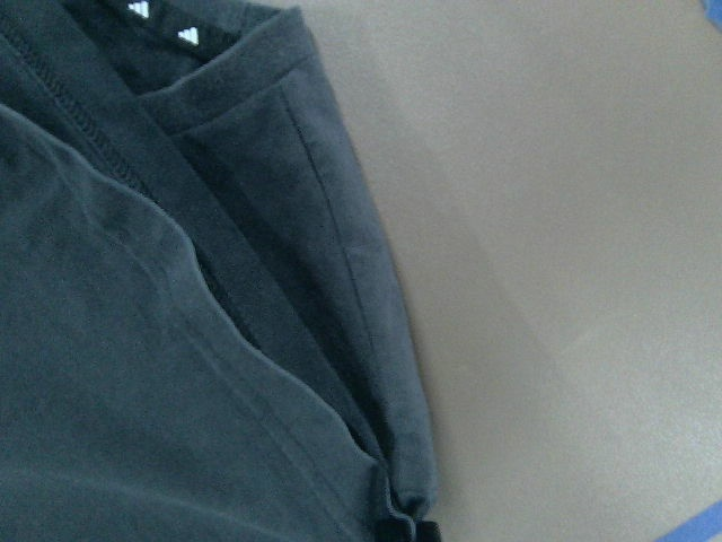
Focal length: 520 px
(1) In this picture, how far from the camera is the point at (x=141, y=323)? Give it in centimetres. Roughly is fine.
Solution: 18 centimetres
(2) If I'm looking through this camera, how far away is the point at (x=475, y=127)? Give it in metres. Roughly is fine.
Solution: 0.17 metres
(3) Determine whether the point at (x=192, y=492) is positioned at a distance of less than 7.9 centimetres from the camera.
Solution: No
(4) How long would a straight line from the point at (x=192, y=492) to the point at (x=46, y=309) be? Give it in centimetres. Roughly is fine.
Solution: 8 centimetres
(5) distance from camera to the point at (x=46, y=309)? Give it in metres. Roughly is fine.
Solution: 0.18 metres
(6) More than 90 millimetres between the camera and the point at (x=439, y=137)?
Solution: Yes
